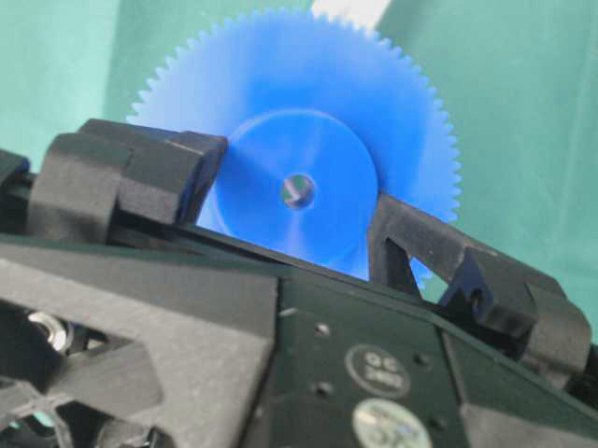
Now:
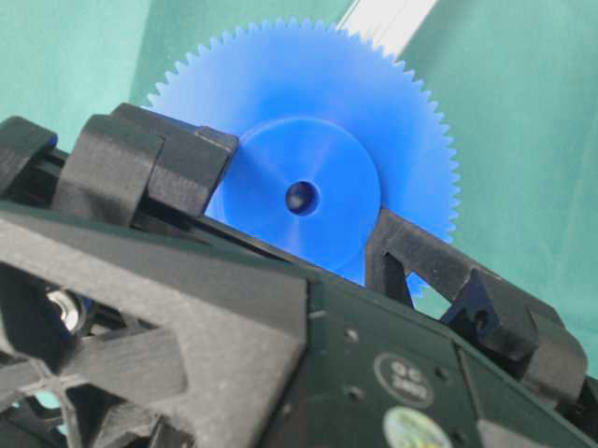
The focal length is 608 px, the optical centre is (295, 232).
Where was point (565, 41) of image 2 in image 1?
[524, 14]
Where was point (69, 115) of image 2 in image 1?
[28, 65]
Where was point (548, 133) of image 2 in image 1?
[504, 105]
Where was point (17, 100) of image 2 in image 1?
out of view
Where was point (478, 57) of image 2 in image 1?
[437, 26]
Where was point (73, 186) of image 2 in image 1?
moved
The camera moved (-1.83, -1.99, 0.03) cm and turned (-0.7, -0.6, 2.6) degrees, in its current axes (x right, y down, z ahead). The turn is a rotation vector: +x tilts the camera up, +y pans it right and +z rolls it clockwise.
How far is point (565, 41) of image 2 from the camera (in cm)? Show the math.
Match in image 1: (524, 14)
Lens distortion: small
Corrected for the turn = (524, 14) rotated by (0.7, 0.6, -2.6) degrees = (522, -6)
Parallax in y = -6 - 41 = -47 px
Pixels from centre = -6 - 232 = -238 px
Depth = (focal length * move down - pixels from centre * move ahead) / parallax = (608 * (-1.99) - (-238) * 0.03) / (-47) = (-1209.92 - (-7.14)) / (-47) = -1202.78 / (-47) = 25.6 cm
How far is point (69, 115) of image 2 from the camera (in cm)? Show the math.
Match in image 1: (28, 65)
Lens distortion: small
Corrected for the turn = (28, 65) rotated by (0.7, 0.6, -2.6) degrees = (27, 70)
Parallax in y = 70 - 115 = -45 px
Pixels from centre = 70 - 232 = -162 px
Depth = (focal length * move down - pixels from centre * move ahead) / parallax = (608 * (-1.99) - (-162) * 0.03) / (-45) = (-1209.92 - (-4.86)) / (-45) = -1205.06 / (-45) = 26.8 cm
